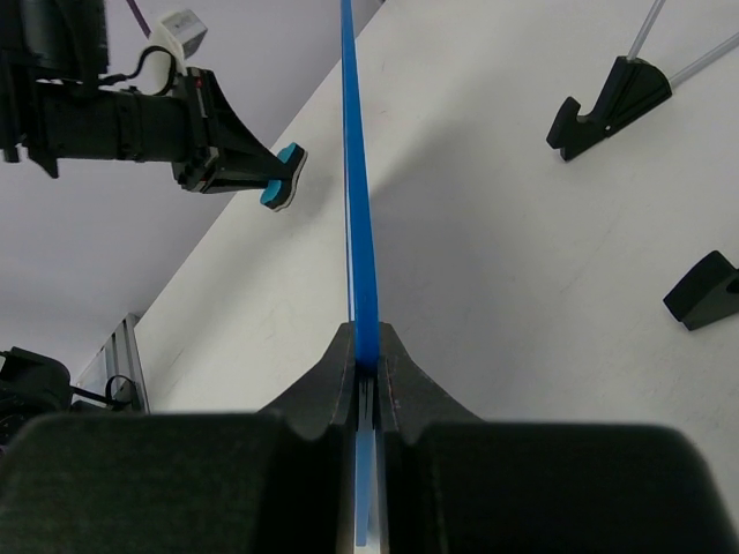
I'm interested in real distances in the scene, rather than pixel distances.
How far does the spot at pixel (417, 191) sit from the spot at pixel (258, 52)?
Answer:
50.5 centimetres
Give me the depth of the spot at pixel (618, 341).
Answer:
22.4 centimetres
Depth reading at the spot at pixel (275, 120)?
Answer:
78.9 centimetres
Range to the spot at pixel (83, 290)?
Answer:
72.0 centimetres
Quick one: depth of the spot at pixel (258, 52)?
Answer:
74.0 centimetres
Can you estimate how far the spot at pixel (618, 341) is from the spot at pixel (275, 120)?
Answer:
70.9 centimetres
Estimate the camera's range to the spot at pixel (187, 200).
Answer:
75.6 centimetres
